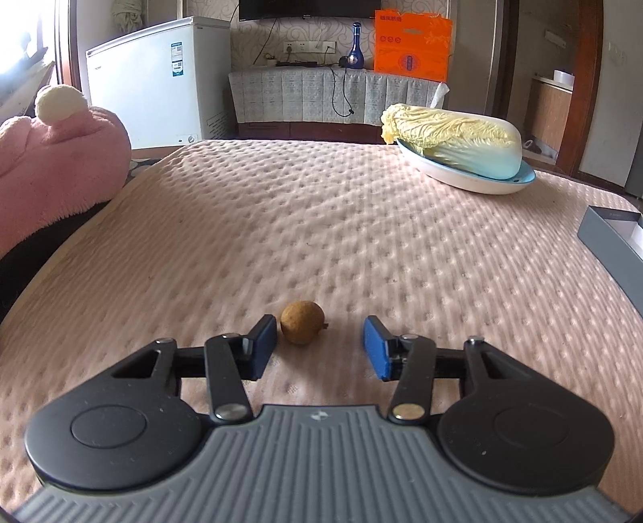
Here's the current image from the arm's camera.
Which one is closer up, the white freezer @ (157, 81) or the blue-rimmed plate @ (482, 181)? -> the blue-rimmed plate
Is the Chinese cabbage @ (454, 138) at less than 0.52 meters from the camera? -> yes
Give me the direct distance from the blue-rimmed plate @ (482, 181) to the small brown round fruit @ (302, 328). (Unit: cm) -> 26.4 centimeters
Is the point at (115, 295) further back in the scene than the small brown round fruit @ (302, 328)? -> yes
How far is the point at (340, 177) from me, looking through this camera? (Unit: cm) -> 34.3 centimeters
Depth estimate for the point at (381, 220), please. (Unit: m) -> 0.271 meters
